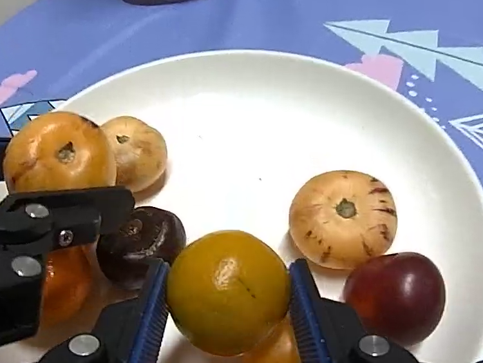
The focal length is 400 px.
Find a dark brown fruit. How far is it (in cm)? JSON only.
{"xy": [143, 245], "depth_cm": 16.3}
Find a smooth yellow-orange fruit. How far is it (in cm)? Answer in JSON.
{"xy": [227, 291], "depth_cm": 9.9}
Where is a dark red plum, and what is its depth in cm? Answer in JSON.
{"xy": [396, 297], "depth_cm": 12.2}
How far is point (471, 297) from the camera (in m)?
0.131
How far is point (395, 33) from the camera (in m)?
0.334
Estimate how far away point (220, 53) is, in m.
0.251
